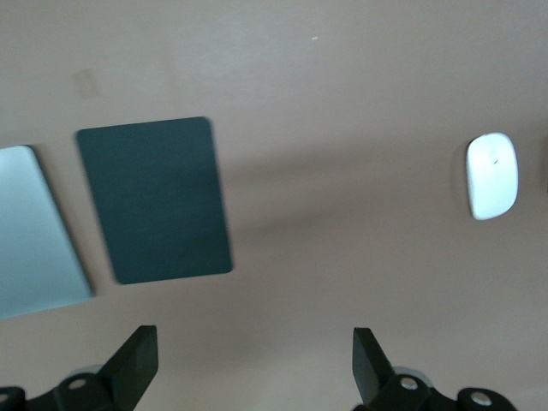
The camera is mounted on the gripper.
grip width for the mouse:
0.064 m
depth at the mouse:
0.418 m
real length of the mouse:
0.111 m
